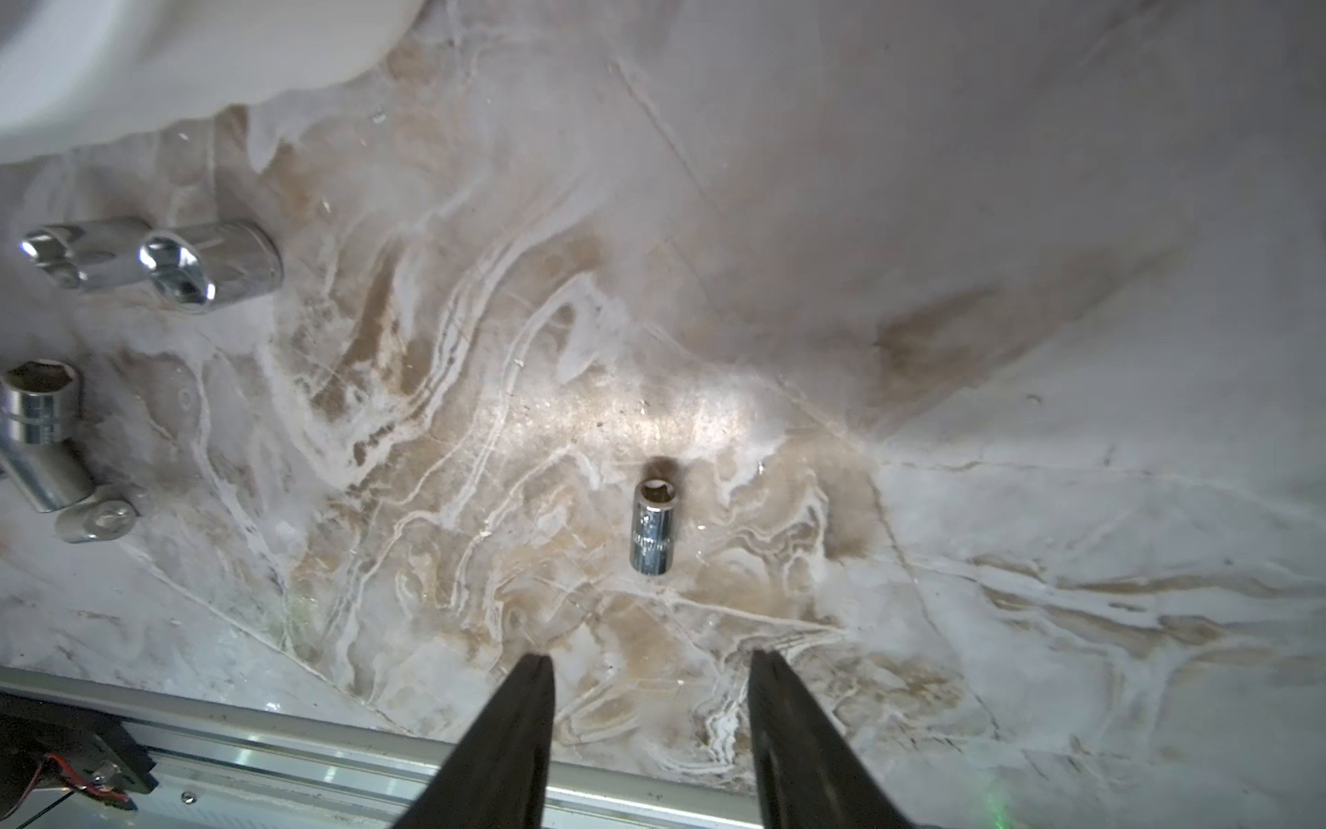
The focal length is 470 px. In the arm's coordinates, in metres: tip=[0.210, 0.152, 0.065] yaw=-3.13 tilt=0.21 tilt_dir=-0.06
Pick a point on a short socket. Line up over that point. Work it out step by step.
Short socket: pixel (656, 493)
Going straight down, the gripper lands at: (693, 508)
Error right in the image: about -0.011 m
Error up in the image: about 0.008 m
Image right, in the arm's axes = (cos(yaw), sin(yaw)) = (cos(-3.13), sin(-3.13)) = (-1.000, -0.012)
Image up, in the arm's axes = (-sin(yaw), cos(yaw)) = (0.012, -1.000)
Move = error right * image right + error up * image up = -0.011 * (-1.000, -0.012) + 0.008 * (0.012, -1.000) = (0.011, -0.008) m
Goal = tip + move = (0.210, 0.152) + (0.011, -0.008) = (0.221, 0.144) m
Distance to move = sqrt(0.011^2 + (-0.008)^2) = 0.014 m
Already lined up (within 0.02 m)? 0.014 < 0.02, so yes
